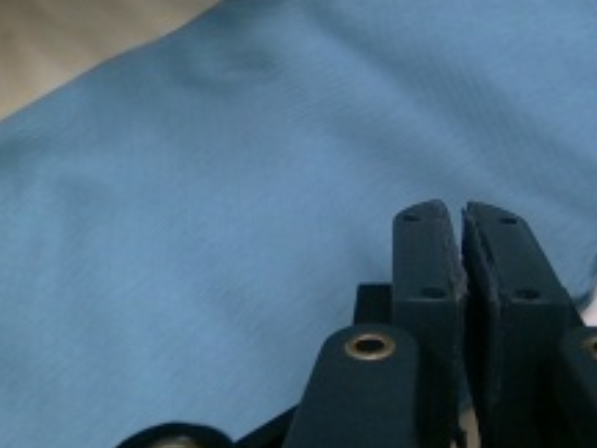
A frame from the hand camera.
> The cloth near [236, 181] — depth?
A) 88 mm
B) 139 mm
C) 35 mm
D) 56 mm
B)
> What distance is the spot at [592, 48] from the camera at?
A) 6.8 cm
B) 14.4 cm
B)
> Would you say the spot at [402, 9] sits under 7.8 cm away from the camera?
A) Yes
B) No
B)
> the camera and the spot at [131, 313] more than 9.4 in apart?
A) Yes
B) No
B)
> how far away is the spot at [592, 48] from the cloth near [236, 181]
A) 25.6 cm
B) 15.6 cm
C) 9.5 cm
C)
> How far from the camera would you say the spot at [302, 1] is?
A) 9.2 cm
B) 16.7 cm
B)
